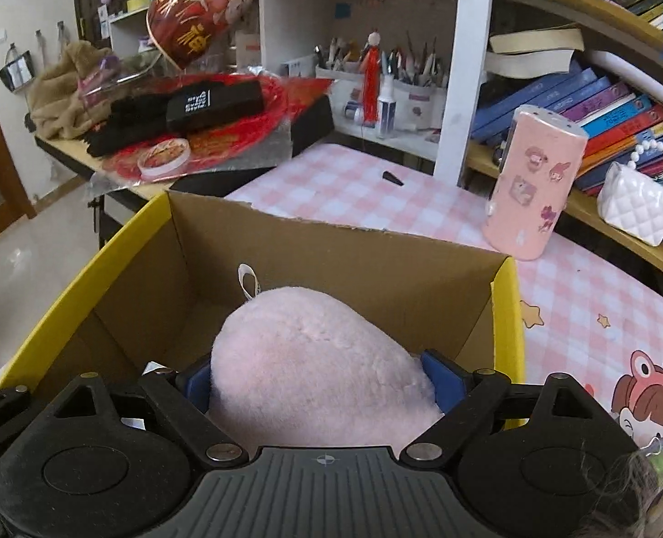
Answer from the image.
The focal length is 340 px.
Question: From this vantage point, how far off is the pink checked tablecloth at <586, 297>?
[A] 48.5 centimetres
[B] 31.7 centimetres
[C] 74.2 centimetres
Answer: B

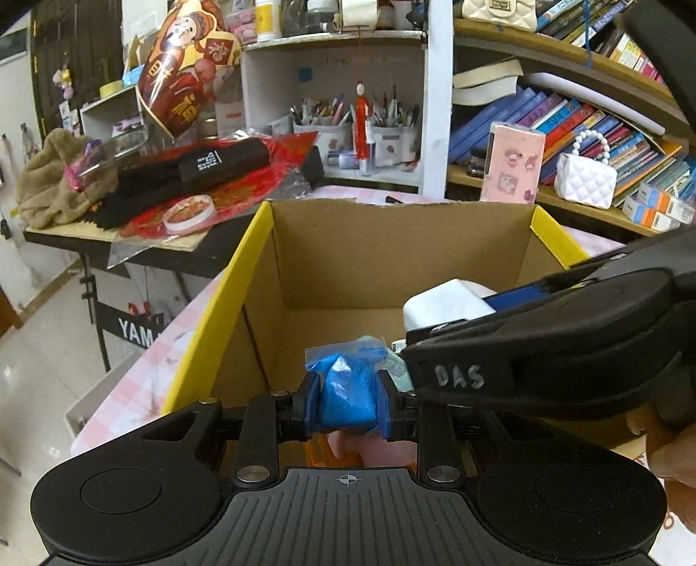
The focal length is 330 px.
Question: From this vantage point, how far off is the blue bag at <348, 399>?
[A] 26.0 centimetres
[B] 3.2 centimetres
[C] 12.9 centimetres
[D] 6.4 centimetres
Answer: C

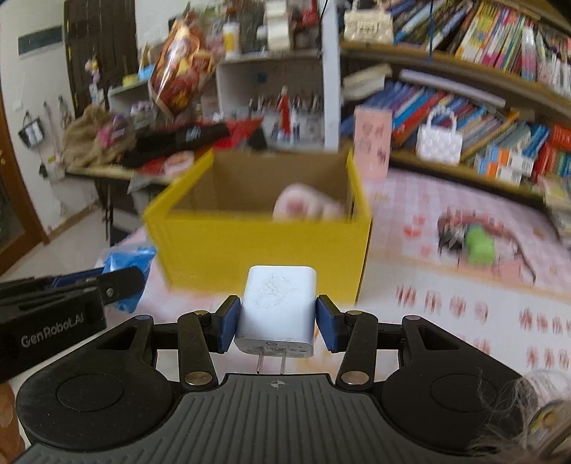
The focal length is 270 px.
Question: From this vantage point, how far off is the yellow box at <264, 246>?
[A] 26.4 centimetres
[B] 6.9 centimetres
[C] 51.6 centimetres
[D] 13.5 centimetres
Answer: A

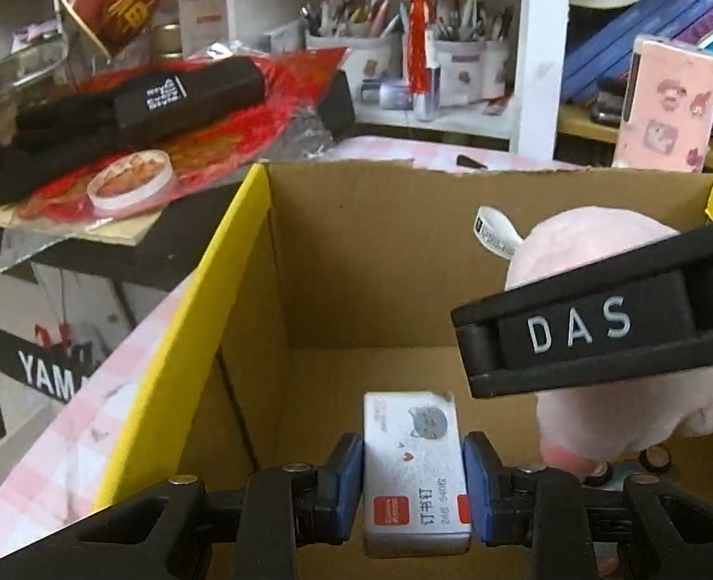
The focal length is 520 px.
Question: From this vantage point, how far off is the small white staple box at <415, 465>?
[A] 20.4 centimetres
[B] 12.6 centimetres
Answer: B

